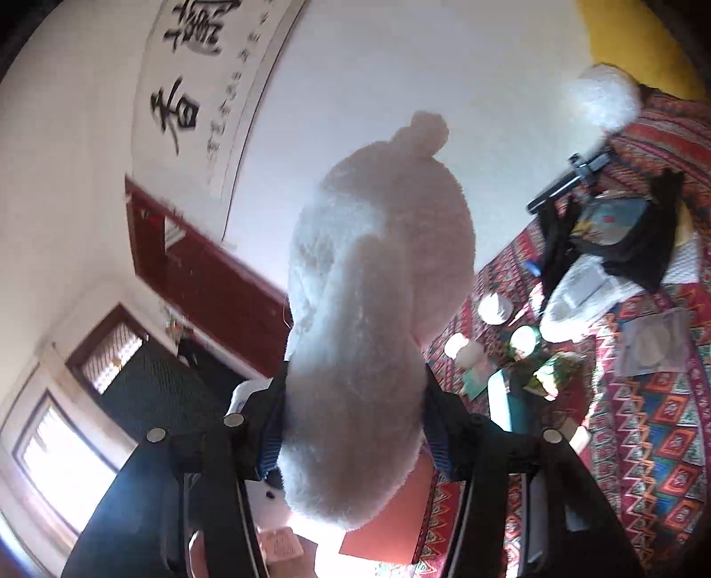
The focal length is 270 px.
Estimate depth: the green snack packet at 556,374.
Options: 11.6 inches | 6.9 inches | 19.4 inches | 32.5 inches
11.6 inches

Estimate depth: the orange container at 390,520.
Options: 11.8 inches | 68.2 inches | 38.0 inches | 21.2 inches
11.8 inches

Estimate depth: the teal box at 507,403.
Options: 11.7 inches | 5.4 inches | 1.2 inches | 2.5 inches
11.7 inches

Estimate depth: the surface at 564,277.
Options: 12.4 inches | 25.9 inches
12.4 inches

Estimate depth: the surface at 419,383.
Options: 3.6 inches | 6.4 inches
3.6 inches

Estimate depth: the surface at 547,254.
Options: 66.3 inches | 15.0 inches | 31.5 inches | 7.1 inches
15.0 inches

